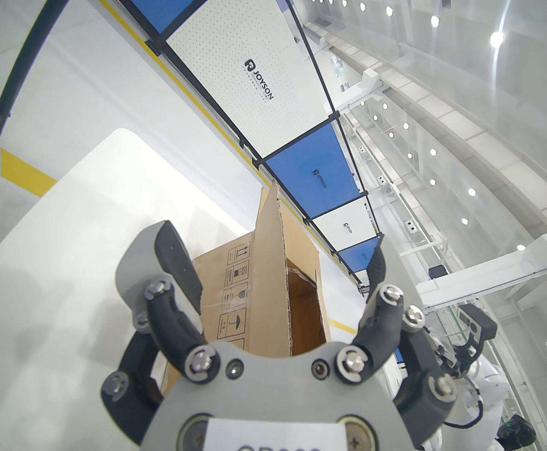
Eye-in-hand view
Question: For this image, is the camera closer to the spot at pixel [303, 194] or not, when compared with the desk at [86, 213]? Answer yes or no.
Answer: No.

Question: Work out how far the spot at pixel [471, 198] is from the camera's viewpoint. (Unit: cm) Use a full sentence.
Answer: The spot at pixel [471, 198] sits 509.1 centimetres from the camera.

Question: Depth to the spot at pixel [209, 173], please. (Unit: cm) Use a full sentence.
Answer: The spot at pixel [209, 173] sits 173.2 centimetres from the camera.

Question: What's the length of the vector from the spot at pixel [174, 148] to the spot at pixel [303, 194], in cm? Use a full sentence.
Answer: The distance from the spot at pixel [174, 148] to the spot at pixel [303, 194] is 206.6 centimetres.

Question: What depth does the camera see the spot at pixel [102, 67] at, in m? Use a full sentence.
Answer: Seen from the camera, the spot at pixel [102, 67] lies at a depth of 1.125 metres.

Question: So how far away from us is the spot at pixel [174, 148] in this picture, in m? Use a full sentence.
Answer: From the lens, the spot at pixel [174, 148] is about 1.466 metres away.

